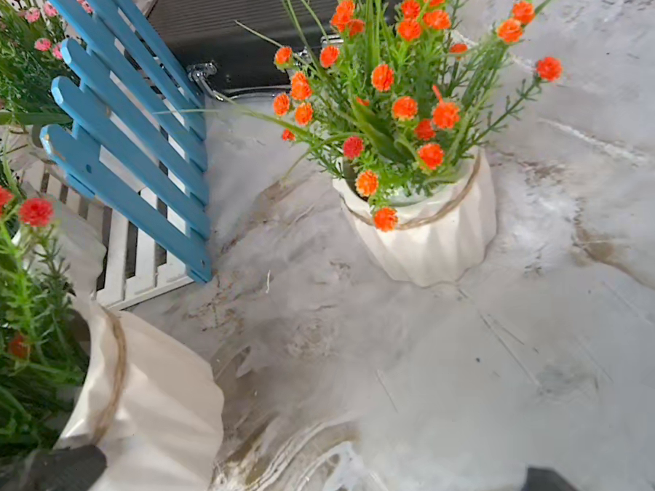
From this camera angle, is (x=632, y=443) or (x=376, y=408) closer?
(x=632, y=443)

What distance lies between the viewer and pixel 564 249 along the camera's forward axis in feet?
1.002

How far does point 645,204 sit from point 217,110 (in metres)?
0.358

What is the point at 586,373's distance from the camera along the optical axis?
27.4cm

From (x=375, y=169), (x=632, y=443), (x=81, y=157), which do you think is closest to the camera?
(x=375, y=169)

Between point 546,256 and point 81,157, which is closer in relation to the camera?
point 81,157

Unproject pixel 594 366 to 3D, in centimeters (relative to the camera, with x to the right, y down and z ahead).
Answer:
(13.9, 5.9, 27.4)

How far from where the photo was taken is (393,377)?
0.308 m

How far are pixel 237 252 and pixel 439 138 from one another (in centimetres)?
21.6

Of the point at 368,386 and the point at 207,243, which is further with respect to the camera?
the point at 207,243

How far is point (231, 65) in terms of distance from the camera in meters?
0.439

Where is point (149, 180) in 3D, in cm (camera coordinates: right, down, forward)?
(-13.1, -4.5, 34.7)

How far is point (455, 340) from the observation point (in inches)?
11.98

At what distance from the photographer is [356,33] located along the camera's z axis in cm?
22.2

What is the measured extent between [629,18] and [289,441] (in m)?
0.360

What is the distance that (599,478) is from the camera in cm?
25.3

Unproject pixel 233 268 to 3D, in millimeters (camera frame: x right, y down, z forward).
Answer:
(-76, 16, 387)

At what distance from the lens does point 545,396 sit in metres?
0.276

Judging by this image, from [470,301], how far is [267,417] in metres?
0.147

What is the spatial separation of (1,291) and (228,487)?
0.195 m

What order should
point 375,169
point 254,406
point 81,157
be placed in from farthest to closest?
point 254,406 > point 81,157 > point 375,169

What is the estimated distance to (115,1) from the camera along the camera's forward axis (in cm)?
37.8

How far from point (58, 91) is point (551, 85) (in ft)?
1.082
